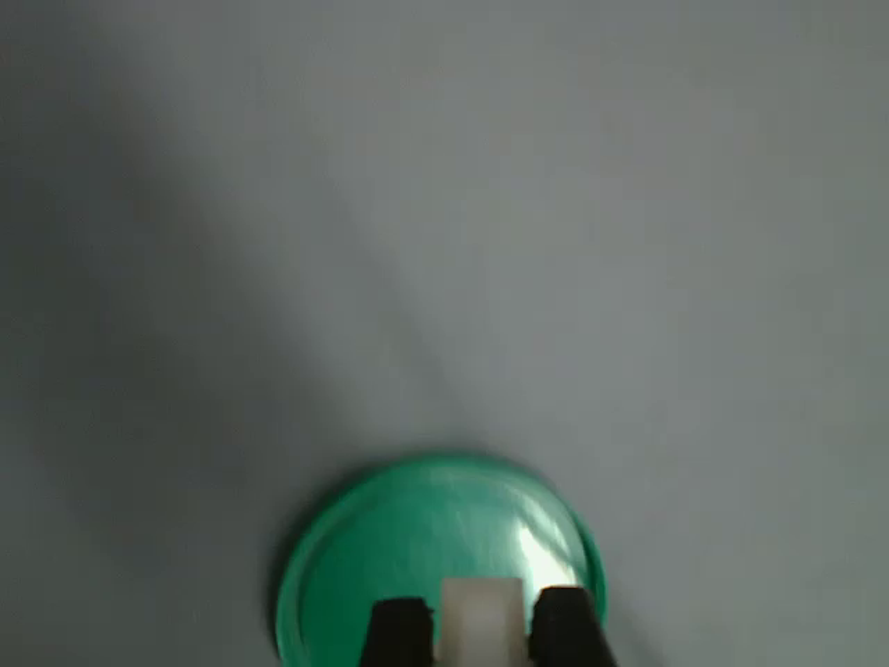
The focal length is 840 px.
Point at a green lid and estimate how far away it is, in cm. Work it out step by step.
Pixel: (427, 520)
Edge pixels: (282, 581), (582, 527)
Apparent span = √((582 − 282)² + (581 − 527)²) = 305 px
Actual span ≈ 8.0 cm
Distance from the camera = focal length × actual span / apparent span = 840 × 8.0 / 305 = 22.0 cm
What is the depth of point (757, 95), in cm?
21.3
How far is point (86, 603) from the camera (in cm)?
21.7
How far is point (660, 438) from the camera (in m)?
0.23
